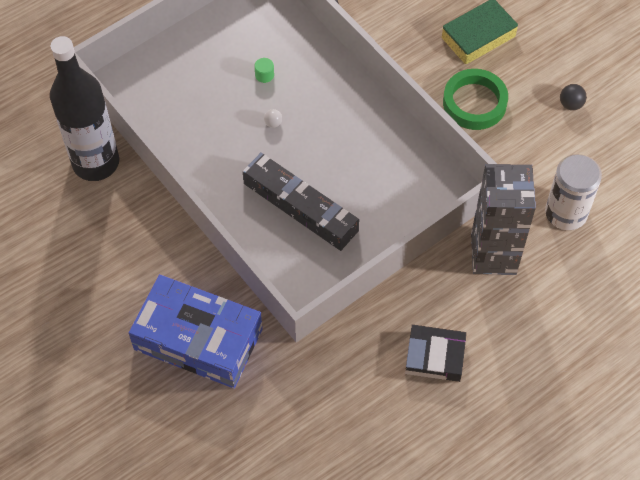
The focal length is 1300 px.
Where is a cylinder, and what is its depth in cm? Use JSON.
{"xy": [264, 70], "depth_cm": 210.2}
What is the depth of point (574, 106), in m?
2.073
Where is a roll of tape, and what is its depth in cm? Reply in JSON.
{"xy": [482, 80], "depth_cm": 211.3}
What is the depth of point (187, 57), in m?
2.150
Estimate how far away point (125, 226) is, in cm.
200.1
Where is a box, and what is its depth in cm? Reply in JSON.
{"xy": [301, 201], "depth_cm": 197.2}
